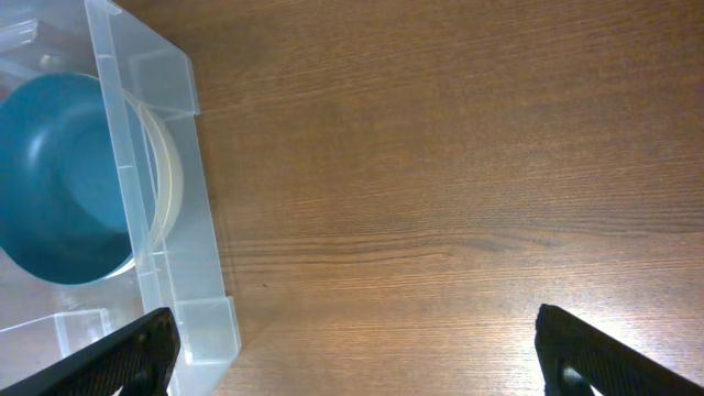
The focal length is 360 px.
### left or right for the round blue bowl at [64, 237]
Left.

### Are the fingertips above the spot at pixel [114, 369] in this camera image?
Yes.

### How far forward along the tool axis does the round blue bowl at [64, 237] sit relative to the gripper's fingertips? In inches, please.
10.3in.

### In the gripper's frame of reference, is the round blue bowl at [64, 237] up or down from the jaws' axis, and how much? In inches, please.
Down 5.2in.

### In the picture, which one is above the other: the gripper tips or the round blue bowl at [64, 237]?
The round blue bowl at [64, 237].

